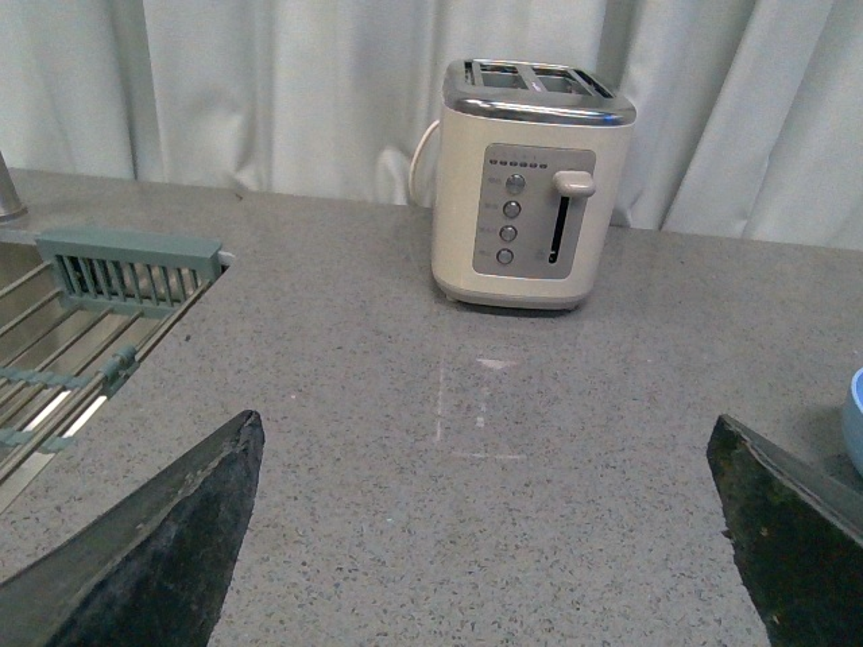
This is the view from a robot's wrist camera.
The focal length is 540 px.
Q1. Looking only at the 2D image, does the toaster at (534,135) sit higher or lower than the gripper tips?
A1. The toaster at (534,135) is higher in the 2D image.

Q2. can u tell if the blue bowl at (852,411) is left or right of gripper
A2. Aligning the TCP with the blue bowl requires a shift to the right.

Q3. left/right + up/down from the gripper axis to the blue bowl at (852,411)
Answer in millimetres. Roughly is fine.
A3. To center the blue bowl at (852,411) on the tool axis, the gripper moves 262 mm to the right and 149 mm down.

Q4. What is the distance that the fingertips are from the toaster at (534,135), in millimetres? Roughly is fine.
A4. Distance from the fingertips to the toaster: 344 mm.

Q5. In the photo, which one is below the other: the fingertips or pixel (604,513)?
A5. Pixel (604,513) appears below the fingertips in the photo.

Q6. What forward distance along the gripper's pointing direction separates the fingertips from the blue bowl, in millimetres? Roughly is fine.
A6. Along where the gripper points, the separation between its tips and the blue bowl is 192 mm.

